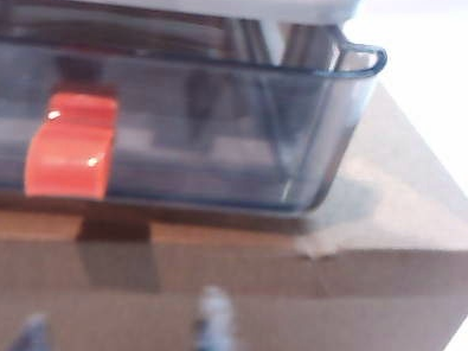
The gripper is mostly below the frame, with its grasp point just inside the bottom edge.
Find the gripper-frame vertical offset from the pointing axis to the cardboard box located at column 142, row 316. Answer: down by 41 millimetres
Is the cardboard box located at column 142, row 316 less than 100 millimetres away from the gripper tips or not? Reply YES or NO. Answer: YES
